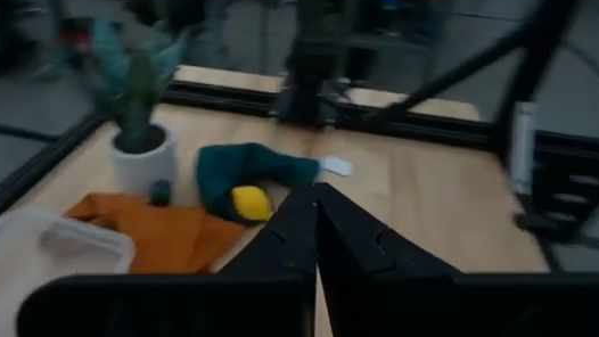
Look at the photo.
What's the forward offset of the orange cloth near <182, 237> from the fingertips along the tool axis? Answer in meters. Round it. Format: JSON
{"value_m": 0.27}
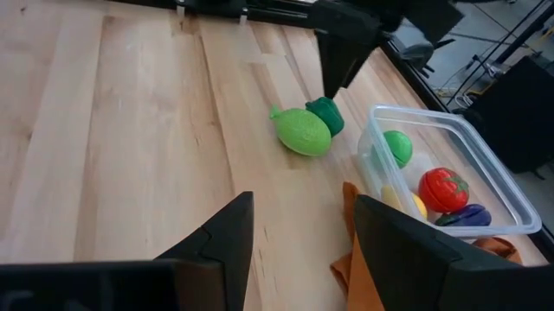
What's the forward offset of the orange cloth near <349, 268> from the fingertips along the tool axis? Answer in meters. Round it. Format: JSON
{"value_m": 0.12}
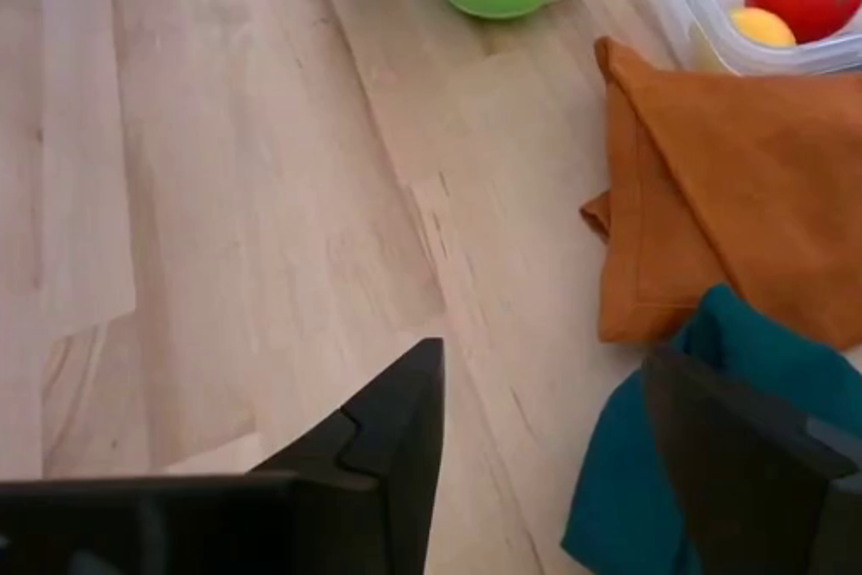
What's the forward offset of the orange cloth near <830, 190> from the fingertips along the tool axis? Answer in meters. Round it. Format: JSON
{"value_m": 0.10}
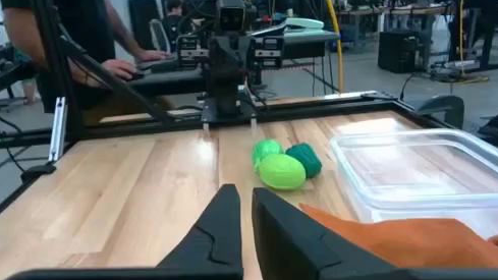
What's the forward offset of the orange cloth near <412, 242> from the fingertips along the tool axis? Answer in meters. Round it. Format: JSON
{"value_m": 0.12}
